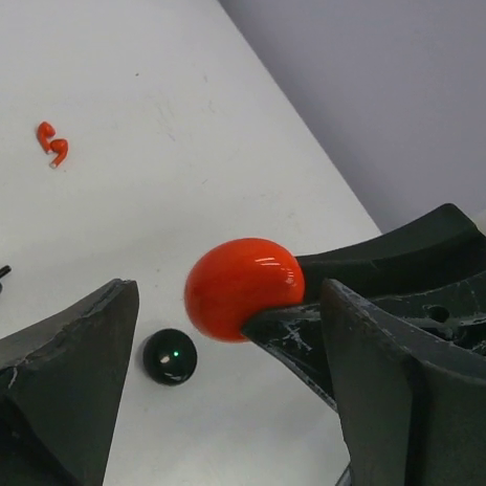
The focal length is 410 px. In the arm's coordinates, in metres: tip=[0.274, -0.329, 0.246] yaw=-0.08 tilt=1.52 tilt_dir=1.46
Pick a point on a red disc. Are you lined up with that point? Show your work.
Red disc: pixel (248, 275)
Going straight down, the gripper lands at: (205, 304)
Offset right in the picture ~ 0.008 m
Offset up in the picture ~ 0.006 m
Picture right, in the arm's axes = (cos(yaw), sin(yaw)) = (cos(-0.08), sin(-0.08)) = (0.997, -0.080)
Picture up, in the arm's axes = (-sin(yaw), cos(yaw)) = (0.080, 0.997)
Move = offset right * picture right + offset up * picture up = 0.008 * (0.997, -0.080) + 0.006 * (0.080, 0.997) = (0.008, 0.005) m
Target = tip + move = (0.274, -0.329) + (0.008, 0.005) = (0.282, -0.324) m
Length of the move = sqrt(0.008**2 + 0.005**2) = 0.009 m
Lined up (within 0.02 m)? 0.009 < 0.02, so yes
